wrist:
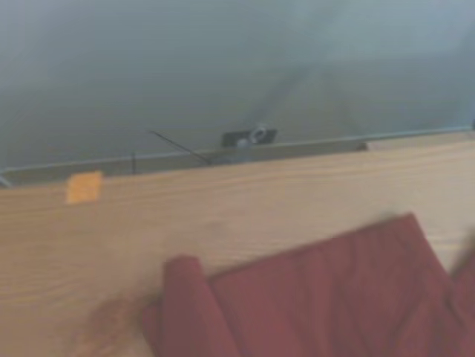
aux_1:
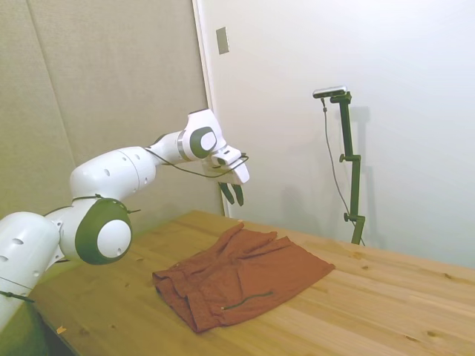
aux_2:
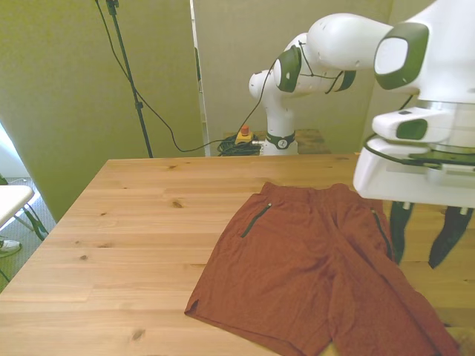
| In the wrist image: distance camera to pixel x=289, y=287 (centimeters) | 30.2 |
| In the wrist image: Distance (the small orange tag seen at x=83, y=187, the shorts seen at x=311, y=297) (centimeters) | 17.3 |
